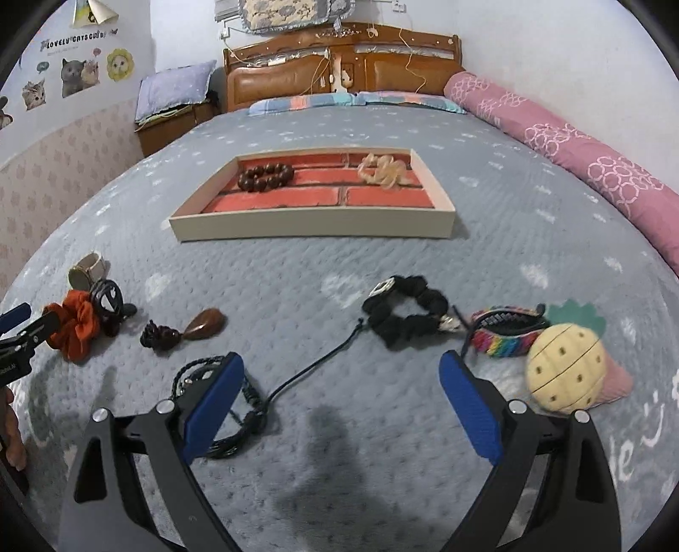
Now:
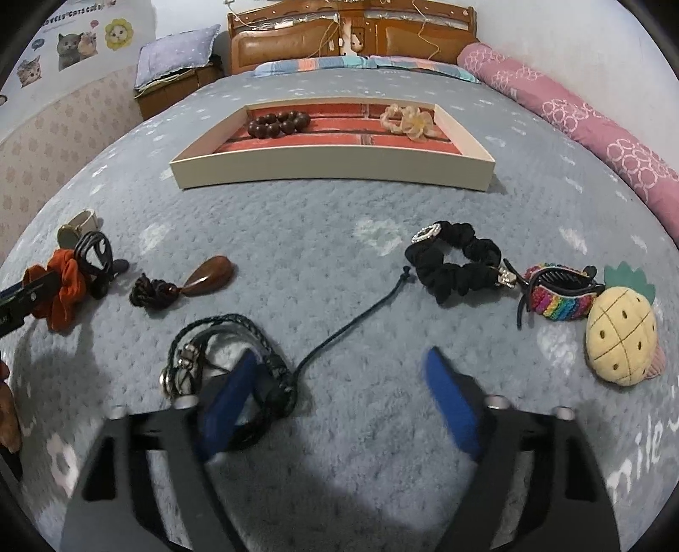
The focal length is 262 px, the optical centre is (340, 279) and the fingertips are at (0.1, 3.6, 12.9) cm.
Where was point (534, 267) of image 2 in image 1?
[479, 312]
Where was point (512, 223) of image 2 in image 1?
[470, 268]
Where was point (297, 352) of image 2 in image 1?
[271, 387]
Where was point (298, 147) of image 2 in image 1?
[279, 211]
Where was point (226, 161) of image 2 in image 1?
[217, 221]
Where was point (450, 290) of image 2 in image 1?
[396, 337]
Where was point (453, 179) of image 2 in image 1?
[416, 231]
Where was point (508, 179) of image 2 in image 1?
[473, 223]
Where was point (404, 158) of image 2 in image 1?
[370, 217]
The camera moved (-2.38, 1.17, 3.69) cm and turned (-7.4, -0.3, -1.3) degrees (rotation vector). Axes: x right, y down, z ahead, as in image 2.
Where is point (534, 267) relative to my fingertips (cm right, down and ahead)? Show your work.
Same point in image 1: (479, 312)
Lens distortion: too large to triangulate
Depth ≈ 13.6 cm
Right of the camera ≈ 12.6 cm
Down from the camera ≈ -0.7 cm
From the fingertips = (right, down, depth) - fingertips = (12.6, -0.7, 13.6) - (0.1, 3.6, 12.9) = (12.5, -4.3, 0.7) cm
Between the fingers? no
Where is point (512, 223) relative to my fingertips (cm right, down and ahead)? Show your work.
Same point in image 1: (470, 268)
Lens distortion: too large to triangulate
Depth ≈ 19.0 cm
Right of the camera ≈ 15.0 cm
Down from the camera ≈ -4.9 cm
From the fingertips = (right, down, depth) - fingertips = (15.0, -4.9, 19.0) - (0.1, 3.6, 12.9) = (14.9, -8.5, 6.1) cm
Between the fingers? no
